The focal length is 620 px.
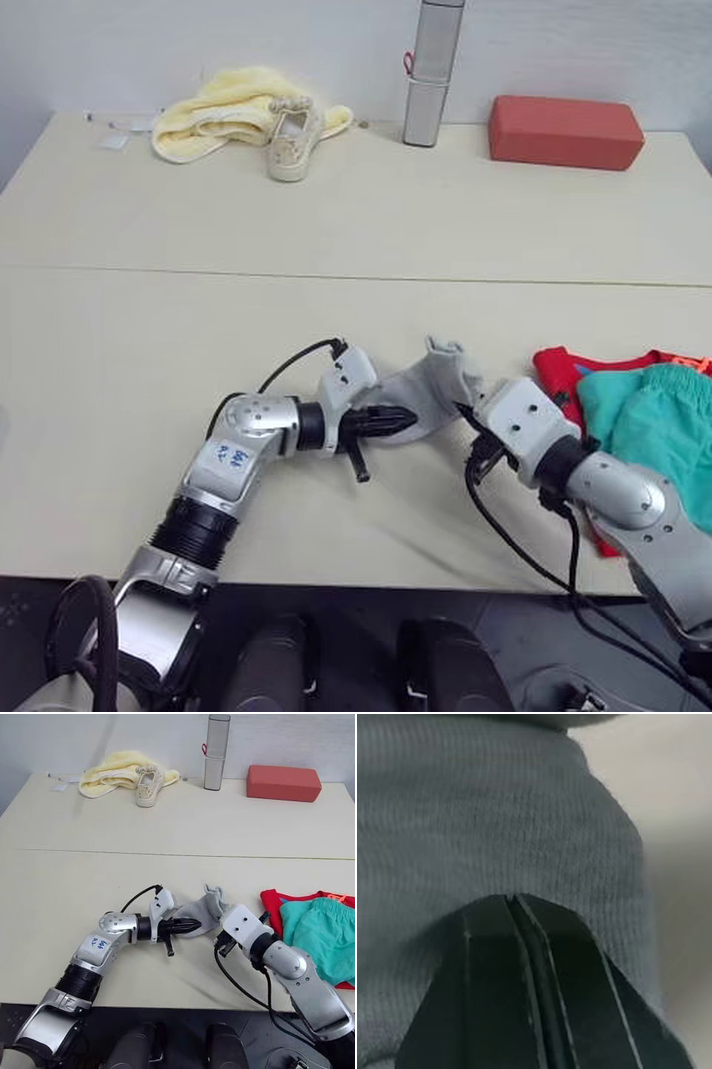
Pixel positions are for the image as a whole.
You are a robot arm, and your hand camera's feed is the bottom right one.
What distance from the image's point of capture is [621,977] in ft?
0.241

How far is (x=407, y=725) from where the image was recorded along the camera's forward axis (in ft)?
0.330

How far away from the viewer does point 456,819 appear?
10.2 centimetres

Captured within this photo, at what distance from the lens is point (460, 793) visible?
0.103m

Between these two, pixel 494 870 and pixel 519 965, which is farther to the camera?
pixel 494 870

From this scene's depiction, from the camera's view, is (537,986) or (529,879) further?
(529,879)

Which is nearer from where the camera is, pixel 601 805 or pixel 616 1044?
pixel 616 1044

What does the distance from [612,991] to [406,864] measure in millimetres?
38

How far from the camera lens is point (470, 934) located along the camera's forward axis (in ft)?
0.232

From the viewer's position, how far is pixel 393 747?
9.9 centimetres

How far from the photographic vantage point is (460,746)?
105 mm

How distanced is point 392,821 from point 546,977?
0.133 ft

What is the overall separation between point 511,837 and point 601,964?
0.121 ft

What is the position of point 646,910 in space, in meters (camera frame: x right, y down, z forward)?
(0.018, 0.003, 0.108)

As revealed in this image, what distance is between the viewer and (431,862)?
0.096m

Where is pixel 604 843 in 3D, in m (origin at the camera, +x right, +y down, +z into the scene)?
(0.011, -0.008, 0.108)

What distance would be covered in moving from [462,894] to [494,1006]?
36mm
